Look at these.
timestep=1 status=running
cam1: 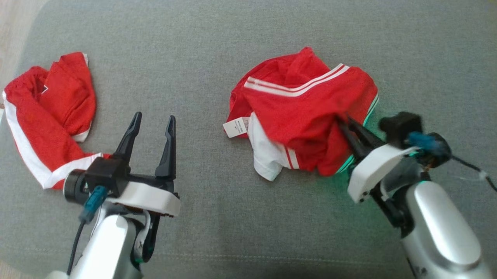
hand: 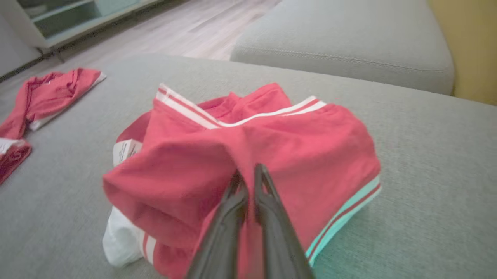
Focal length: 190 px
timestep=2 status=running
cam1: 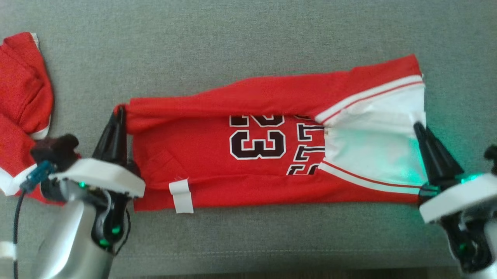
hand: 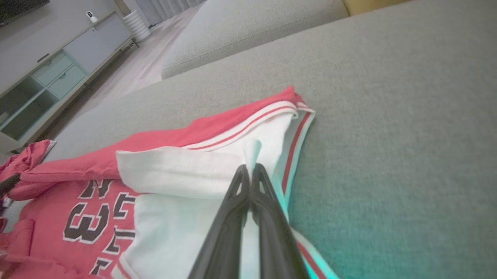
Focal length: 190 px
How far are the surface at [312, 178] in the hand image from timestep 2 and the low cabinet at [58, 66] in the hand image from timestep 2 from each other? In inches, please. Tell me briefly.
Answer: Straight line: 105 inches.
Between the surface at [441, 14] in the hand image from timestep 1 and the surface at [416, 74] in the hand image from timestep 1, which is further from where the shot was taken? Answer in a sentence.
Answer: It's the surface at [441, 14] in the hand image from timestep 1.
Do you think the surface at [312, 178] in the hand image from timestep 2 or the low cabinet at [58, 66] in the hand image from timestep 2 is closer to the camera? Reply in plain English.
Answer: The surface at [312, 178] in the hand image from timestep 2, it seems.
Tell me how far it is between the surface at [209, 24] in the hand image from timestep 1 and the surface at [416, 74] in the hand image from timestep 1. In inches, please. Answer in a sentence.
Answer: That's roughly 73 inches.
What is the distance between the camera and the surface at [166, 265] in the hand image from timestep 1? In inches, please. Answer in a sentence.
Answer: The camera is 5 inches from the surface at [166, 265] in the hand image from timestep 1.
